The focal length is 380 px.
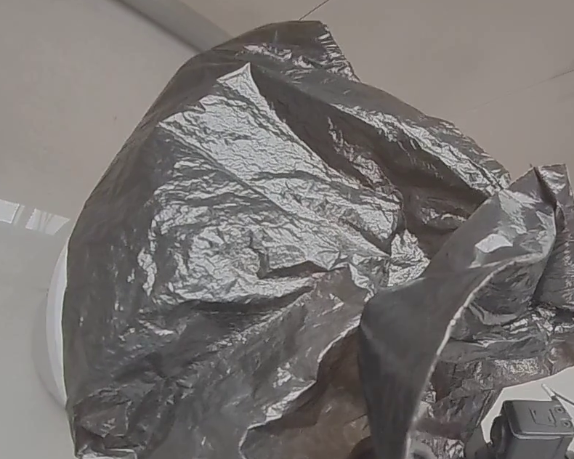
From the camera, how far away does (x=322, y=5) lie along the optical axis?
1.694ft

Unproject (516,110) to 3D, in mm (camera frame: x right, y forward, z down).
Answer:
(472, 680, -262)

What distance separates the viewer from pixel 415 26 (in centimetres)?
53.2

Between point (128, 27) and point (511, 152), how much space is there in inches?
34.05

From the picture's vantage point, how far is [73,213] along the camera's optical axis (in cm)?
45.6

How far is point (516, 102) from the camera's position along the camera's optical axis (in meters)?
0.661

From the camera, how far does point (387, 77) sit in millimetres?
646

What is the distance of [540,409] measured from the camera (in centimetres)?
15.3

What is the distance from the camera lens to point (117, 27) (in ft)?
1.849

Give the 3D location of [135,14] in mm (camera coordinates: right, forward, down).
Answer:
(-270, 593, -357)

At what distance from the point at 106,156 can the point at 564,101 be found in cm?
84.2

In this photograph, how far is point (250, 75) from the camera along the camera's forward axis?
0.500 feet

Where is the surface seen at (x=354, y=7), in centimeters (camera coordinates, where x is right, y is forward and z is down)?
(8.7, 51.4, -33.3)

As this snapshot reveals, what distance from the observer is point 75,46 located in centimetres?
50.7
